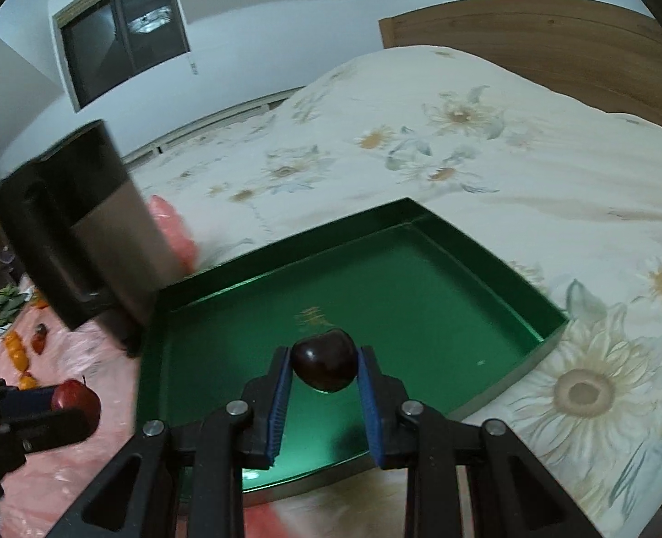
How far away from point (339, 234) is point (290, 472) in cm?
23.0

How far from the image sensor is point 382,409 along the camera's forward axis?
0.08 m

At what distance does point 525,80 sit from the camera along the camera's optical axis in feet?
1.51

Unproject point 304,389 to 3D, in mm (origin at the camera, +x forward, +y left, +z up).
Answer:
(180, 18, -83)

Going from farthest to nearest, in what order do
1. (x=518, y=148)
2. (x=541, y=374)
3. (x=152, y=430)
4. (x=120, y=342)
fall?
(x=518, y=148) > (x=120, y=342) > (x=541, y=374) > (x=152, y=430)

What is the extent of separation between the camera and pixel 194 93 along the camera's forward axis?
1453mm

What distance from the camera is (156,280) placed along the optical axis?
26.1 centimetres

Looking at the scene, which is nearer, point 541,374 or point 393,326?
point 541,374

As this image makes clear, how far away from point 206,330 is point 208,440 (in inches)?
7.98

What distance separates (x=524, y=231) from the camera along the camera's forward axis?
0.25 m

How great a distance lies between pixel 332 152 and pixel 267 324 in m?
0.42

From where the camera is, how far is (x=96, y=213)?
184 millimetres

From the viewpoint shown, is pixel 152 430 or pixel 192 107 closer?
pixel 152 430

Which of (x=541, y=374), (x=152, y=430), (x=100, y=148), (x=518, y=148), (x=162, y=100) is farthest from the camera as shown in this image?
(x=162, y=100)

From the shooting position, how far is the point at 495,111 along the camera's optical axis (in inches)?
16.77

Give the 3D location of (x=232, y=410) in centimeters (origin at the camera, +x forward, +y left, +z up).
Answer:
(7.2, 2.9, -4.2)

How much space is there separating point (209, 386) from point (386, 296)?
164 mm

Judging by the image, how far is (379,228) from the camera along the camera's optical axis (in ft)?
1.02

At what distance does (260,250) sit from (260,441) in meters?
0.23

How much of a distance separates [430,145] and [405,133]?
6.6 cm

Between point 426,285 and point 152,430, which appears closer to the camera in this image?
point 152,430

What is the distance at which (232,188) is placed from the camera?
507 millimetres

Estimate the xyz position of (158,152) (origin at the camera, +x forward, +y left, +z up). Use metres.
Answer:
(1.591, 1.207, 0.838)
